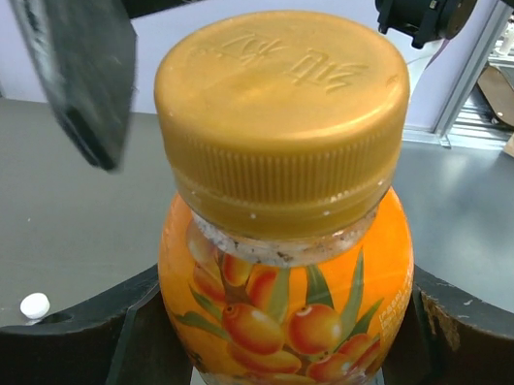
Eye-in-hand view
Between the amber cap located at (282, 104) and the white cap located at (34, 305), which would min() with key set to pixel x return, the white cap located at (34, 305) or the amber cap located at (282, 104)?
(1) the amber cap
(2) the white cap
2
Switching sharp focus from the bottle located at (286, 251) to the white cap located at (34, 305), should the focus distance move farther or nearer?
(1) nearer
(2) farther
2
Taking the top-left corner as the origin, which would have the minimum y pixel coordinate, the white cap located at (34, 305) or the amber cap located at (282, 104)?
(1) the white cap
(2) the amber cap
2
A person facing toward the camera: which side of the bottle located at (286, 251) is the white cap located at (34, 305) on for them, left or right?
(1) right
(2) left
1
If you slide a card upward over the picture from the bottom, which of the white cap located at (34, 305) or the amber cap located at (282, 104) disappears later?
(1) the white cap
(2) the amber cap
2
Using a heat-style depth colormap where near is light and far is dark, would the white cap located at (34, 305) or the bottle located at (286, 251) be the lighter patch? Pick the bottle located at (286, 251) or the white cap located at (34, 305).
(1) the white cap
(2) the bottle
2
